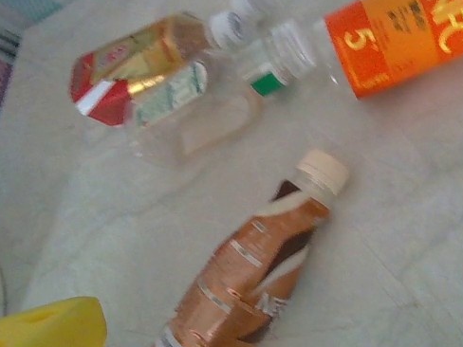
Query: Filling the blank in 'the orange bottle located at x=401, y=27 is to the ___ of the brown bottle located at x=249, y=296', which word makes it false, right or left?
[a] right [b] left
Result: b
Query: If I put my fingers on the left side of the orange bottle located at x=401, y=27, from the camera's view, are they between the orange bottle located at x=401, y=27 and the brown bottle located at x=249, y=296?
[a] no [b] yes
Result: b
